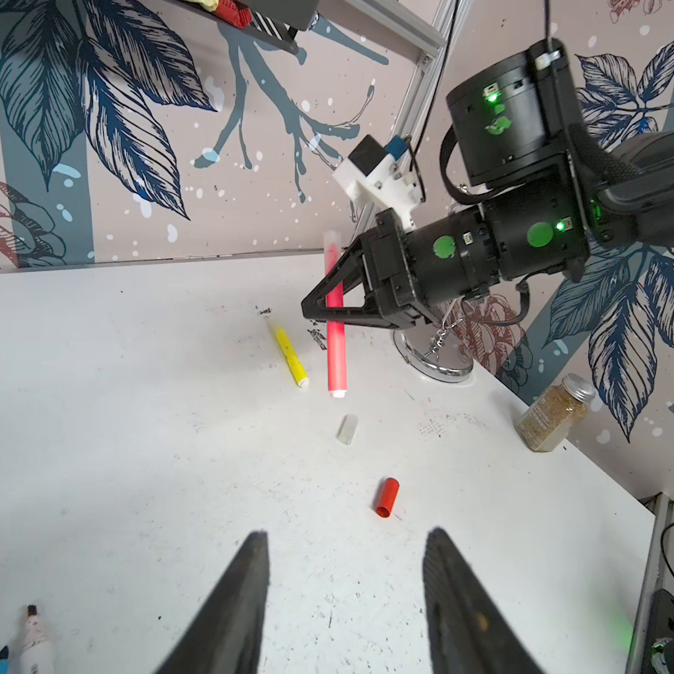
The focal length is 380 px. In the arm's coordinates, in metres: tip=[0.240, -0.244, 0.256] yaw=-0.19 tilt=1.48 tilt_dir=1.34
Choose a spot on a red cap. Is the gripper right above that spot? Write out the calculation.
Red cap: pixel (389, 490)
Where the gripper would land: below the image
Error right in the image ~ 0.136 m
Error up in the image ~ 0.202 m
Image right, in the arm's axes = (cos(yaw), sin(yaw)) = (cos(-0.19), sin(-0.19)) = (0.982, -0.189)
Image up, in the arm's axes = (-sin(yaw), cos(yaw)) = (0.189, 0.982)
Move = error right * image right + error up * image up = 0.136 * (0.982, -0.189) + 0.202 * (0.189, 0.982) = (0.172, 0.173) m
New position = tip + move = (0.240, -0.244) + (0.172, 0.173) = (0.412, -0.071) m
Distance to move = sqrt(0.172**2 + 0.173**2) = 0.244 m
Lined up (within 0.02 m)? 0.244 >= 0.02, so no
